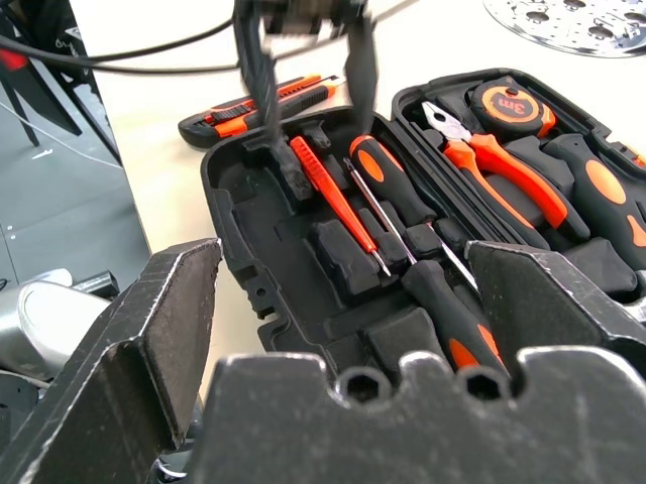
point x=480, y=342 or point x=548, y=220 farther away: point x=548, y=220
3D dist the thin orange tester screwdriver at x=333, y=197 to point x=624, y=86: 0.333 m
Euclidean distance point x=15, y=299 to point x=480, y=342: 0.375 m
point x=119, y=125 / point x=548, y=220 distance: 0.330 m
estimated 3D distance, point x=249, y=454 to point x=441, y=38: 0.471 m
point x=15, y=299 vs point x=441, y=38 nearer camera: point x=15, y=299
